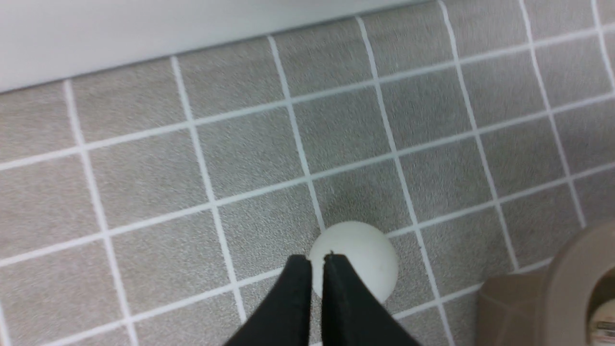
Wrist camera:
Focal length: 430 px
the box @ x=571, y=279 z-depth (cm) = 14
the surface at x=116, y=206 z-depth (cm) = 19
the surface at x=231, y=221 z-depth (cm) = 20
the surface at x=507, y=121 z-depth (cm) = 23
the surface at x=586, y=169 z-depth (cm) = 24
the surface at x=539, y=105 z-depth (cm) = 24
the surface at x=202, y=176 depth value (cm) = 20
measured depth of the surface at x=373, y=17 (cm) = 22
